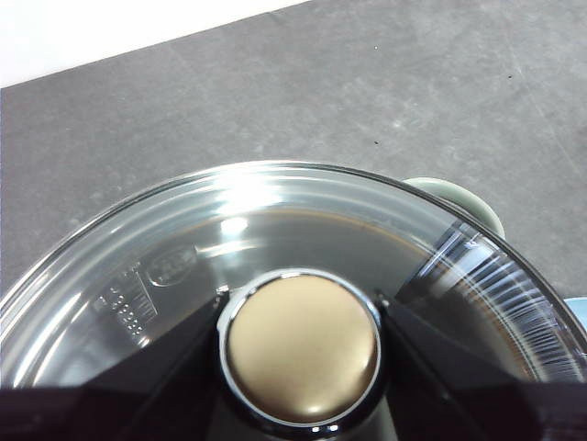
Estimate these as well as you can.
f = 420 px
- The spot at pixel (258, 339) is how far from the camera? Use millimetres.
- 97 millimetres
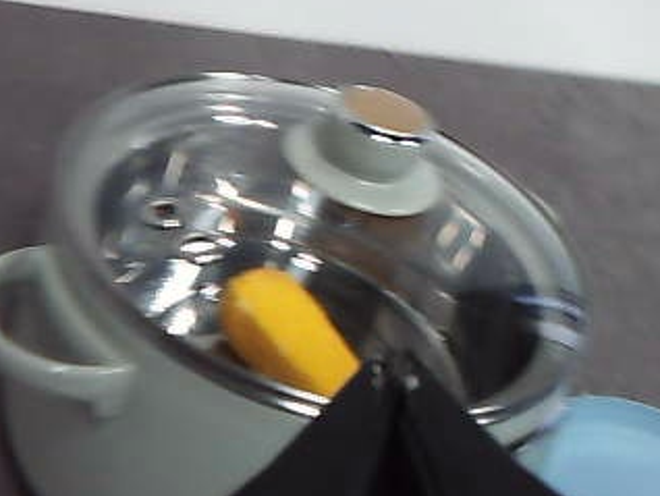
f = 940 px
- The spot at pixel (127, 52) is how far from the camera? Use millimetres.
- 781 millimetres
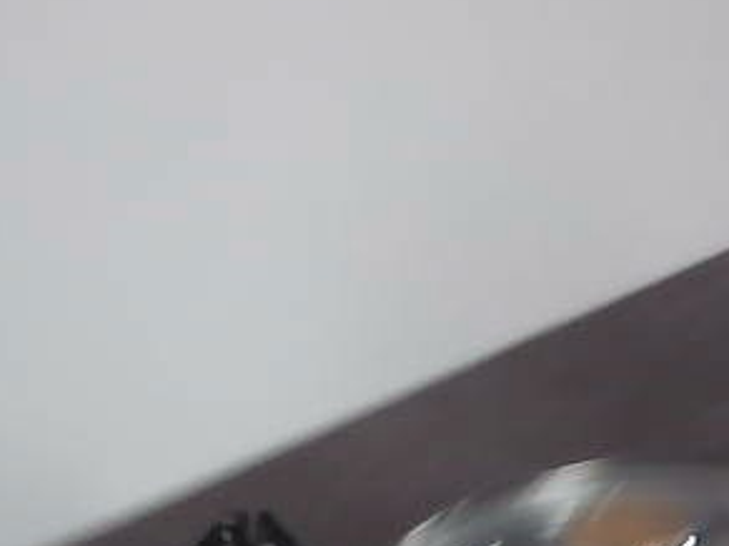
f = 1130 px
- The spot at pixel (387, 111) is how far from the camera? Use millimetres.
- 870 millimetres
